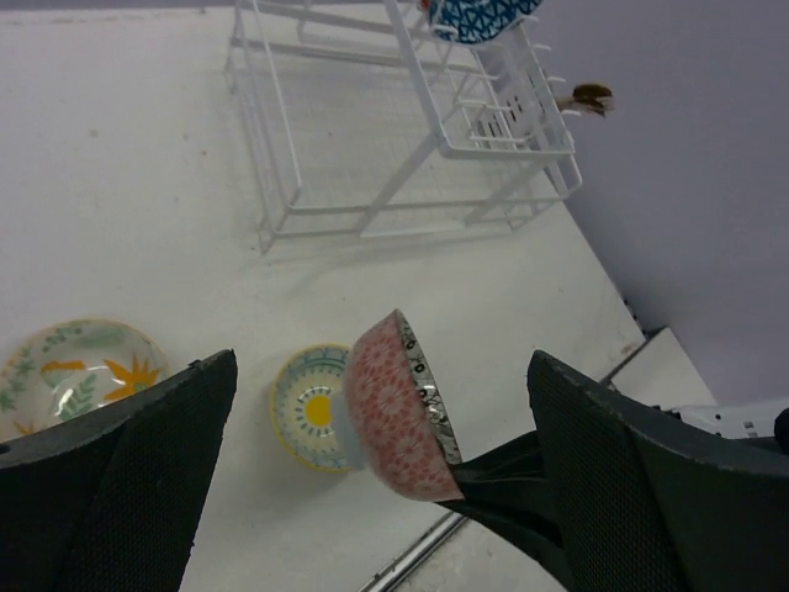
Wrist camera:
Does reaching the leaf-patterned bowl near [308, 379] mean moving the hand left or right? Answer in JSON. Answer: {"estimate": "left"}
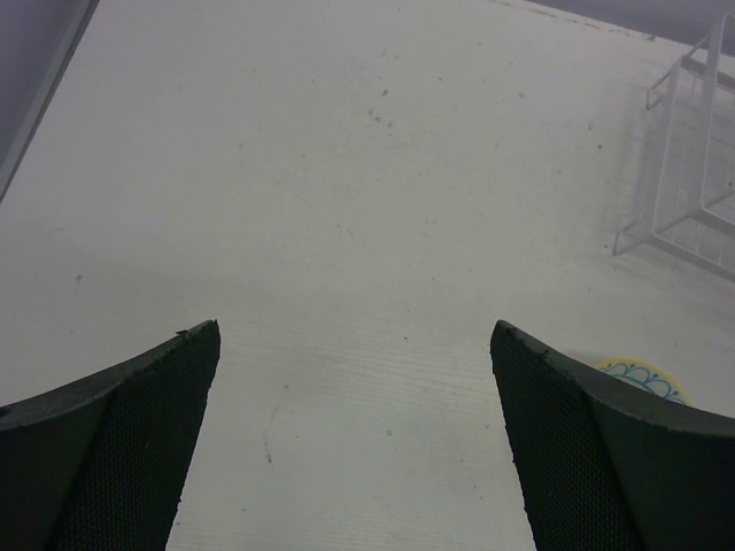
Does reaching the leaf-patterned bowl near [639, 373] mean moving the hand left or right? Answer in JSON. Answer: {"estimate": "right"}
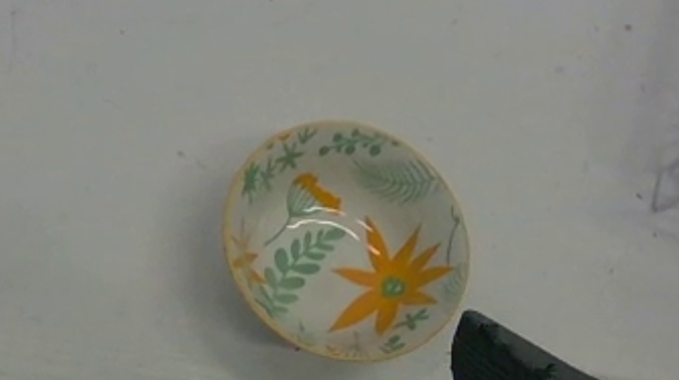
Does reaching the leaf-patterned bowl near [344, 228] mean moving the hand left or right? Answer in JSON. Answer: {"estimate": "right"}
